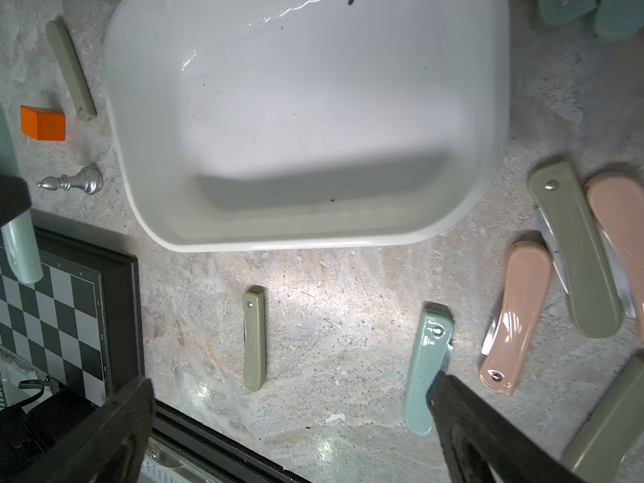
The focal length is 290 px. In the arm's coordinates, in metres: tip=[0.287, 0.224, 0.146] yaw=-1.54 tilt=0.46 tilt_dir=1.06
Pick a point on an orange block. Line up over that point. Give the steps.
Orange block: at (44, 122)
Where the gripper would land: (361, 255)
Error right in the picture: about -0.338 m
Error up in the picture: about 0.098 m
Picture right, in the arm's axes = (cos(yaw), sin(yaw)) = (cos(-1.54), sin(-1.54)) = (0.031, -1.000)
Picture up, in the arm's axes = (-sin(yaw), cos(yaw)) = (1.000, 0.031)
Move = error right * picture right + error up * picture up = -0.338 * (0.031, -1.000) + 0.098 * (1.000, 0.031) = (0.088, 0.341) m
New position = tip + move = (0.287, 0.224) + (0.088, 0.341) = (0.375, 0.565) m
Distance to move = sqrt(0.088^2 + 0.341^2) = 0.352 m
Lined up before the move (within 0.02 m)? 0.352 >= 0.02, so no
